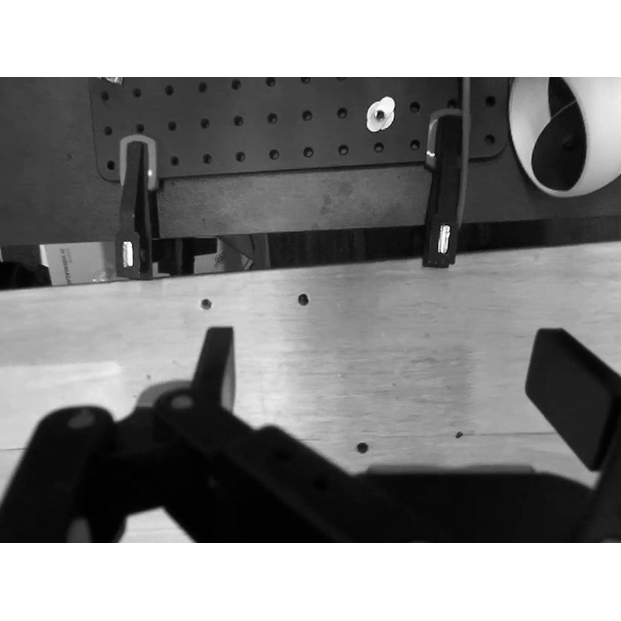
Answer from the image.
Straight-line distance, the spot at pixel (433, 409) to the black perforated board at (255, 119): 0.28 meters.
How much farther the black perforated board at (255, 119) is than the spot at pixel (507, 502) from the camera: 0.36 meters.
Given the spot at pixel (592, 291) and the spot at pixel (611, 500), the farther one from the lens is the spot at pixel (592, 291).
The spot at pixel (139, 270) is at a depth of 0.46 meters.
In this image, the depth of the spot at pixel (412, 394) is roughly 0.45 meters.
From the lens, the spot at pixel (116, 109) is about 0.46 meters away.
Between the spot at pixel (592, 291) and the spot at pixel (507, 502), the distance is 0.40 meters.
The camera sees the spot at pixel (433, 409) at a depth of 0.45 meters.
